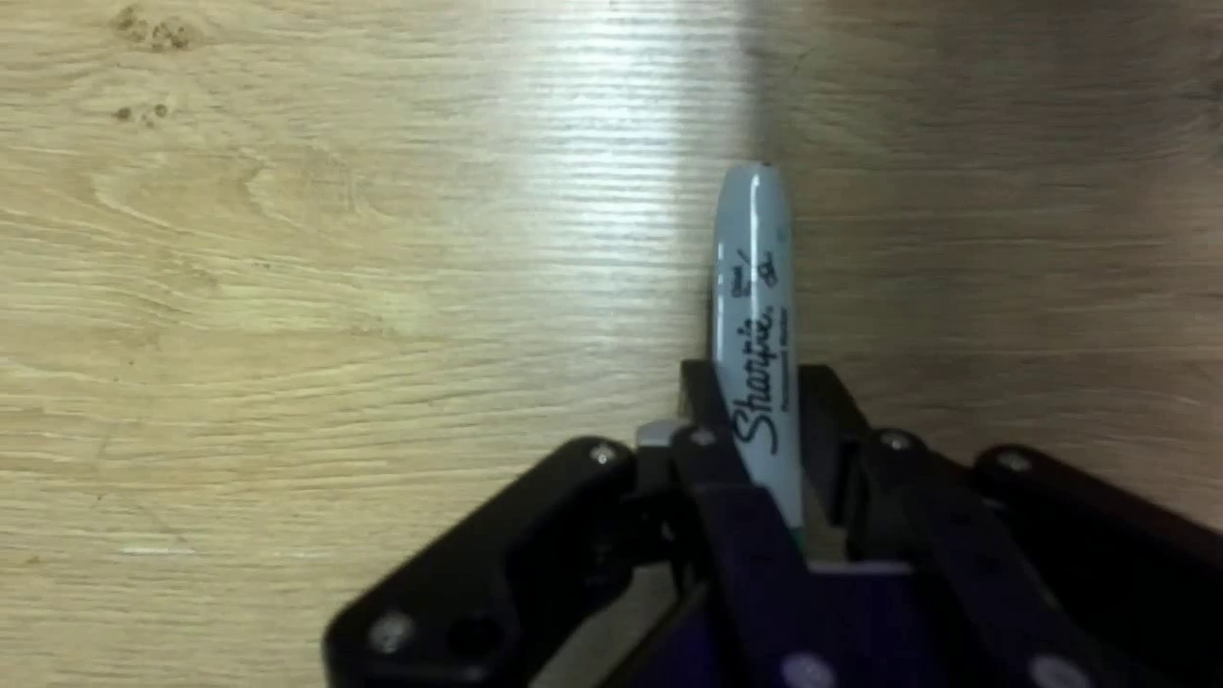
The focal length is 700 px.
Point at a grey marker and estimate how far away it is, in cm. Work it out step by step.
Position in the image: (753, 352)
Endpoints: (712, 348), (794, 345)
Span in pixels = sqrt((794 - 712)^2 + (348 - 345)^2) = 82 px
Physical span: about 2.0 cm
Distance = focal length * physical span / span in pixels = 700 * 2.0 / 82 = 17.1 cm
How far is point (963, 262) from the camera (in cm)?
21.0
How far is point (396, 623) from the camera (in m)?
0.08
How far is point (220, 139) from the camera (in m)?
0.22
